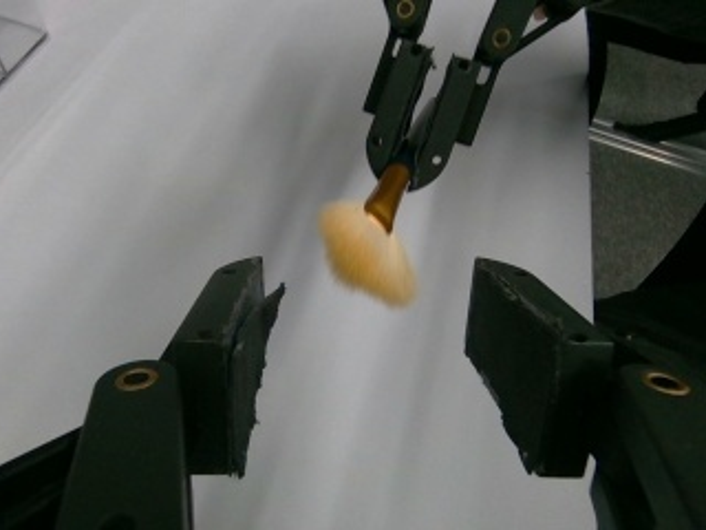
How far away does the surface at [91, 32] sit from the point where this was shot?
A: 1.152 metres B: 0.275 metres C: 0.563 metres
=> B
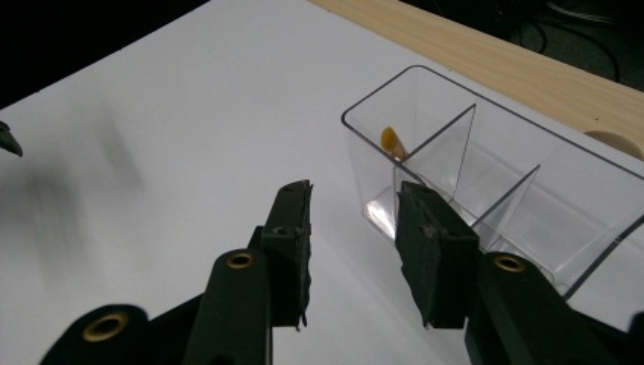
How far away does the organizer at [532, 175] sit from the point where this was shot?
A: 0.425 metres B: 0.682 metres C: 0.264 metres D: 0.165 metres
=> D
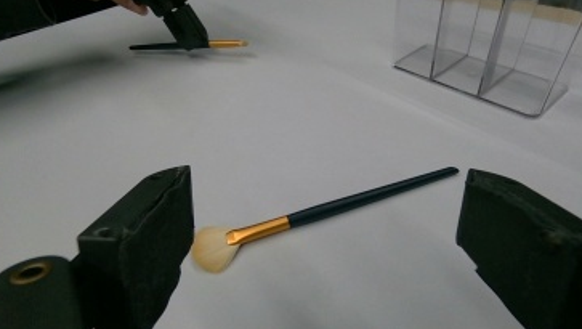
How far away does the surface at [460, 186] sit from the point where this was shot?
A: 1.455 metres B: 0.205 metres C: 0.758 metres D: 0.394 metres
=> B
